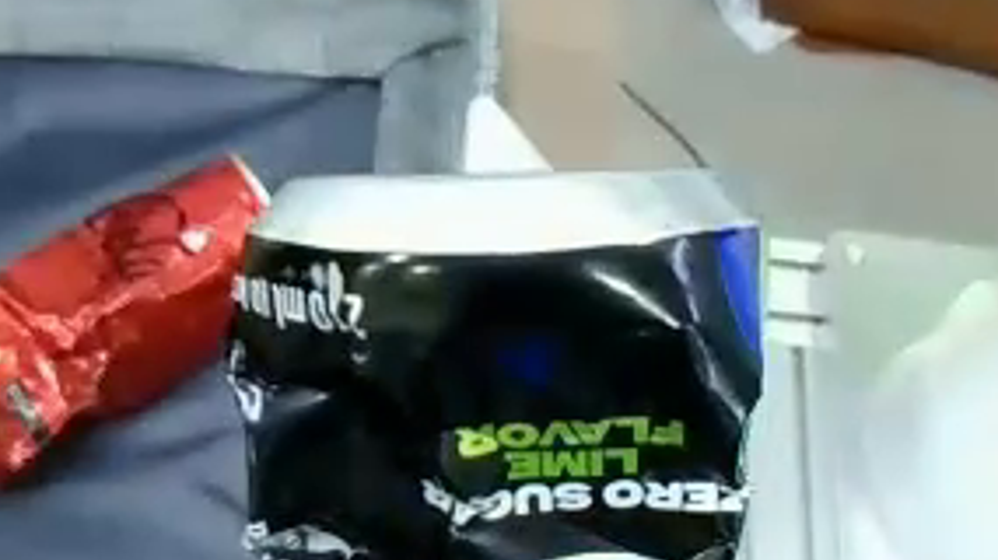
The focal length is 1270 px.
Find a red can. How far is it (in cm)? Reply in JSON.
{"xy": [96, 323], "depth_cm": 36.7}
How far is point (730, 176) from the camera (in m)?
1.517
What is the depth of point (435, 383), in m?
0.115
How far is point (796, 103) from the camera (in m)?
1.564
